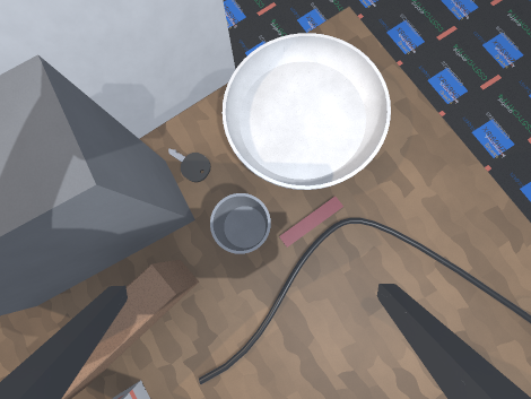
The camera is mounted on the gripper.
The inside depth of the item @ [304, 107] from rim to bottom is 1.9cm.
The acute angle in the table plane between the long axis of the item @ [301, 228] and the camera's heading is 56 degrees.
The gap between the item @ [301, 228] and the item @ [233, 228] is 1.1cm.
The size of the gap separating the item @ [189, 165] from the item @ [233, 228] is 3.9cm.
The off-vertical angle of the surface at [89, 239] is 0 degrees.
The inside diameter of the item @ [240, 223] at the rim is 4.1cm.
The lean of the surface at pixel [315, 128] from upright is 90 degrees.
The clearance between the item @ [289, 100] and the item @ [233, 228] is 2.0cm.
